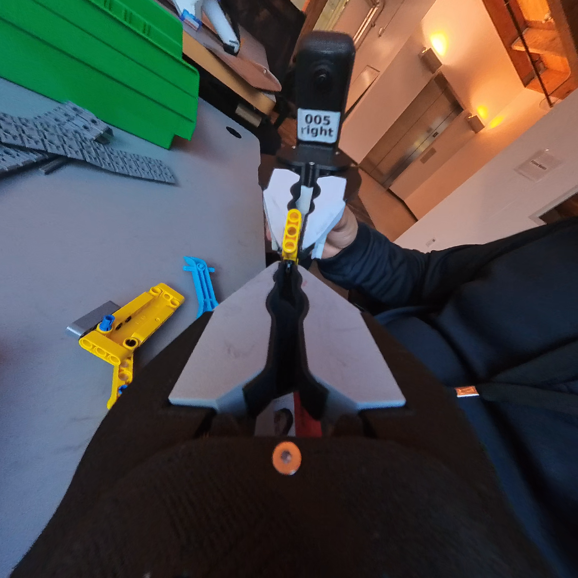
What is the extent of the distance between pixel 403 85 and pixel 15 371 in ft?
20.14

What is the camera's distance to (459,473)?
5.1 cm

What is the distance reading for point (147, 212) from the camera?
0.781 ft

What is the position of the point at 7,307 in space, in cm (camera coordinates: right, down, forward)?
(-15.7, 1.0, 13.5)

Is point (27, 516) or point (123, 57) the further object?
point (123, 57)

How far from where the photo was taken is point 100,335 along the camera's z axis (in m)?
0.13

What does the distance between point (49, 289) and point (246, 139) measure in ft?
1.66

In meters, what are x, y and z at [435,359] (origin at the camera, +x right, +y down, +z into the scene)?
(0.153, 0.074, 0.253)

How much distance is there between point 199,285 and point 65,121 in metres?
0.21

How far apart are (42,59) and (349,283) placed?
0.41m

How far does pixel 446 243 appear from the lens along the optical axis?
2.57 metres

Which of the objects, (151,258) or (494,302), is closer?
(151,258)

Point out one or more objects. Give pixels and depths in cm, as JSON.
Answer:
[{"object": "table", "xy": [94, 234], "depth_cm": 19.1}, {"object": "white label", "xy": [317, 125], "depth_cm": 23.2}, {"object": "yellow assembly", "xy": [128, 334], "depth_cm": 15.0}, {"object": "orange washer", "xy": [286, 457], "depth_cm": 5.2}]

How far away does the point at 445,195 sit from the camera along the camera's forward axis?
4.33 m

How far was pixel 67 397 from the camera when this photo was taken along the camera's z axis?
128 millimetres

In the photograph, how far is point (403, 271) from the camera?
383 mm

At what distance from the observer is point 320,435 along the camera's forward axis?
0.25 metres

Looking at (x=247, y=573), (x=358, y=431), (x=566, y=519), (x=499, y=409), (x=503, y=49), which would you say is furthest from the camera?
(x=503, y=49)
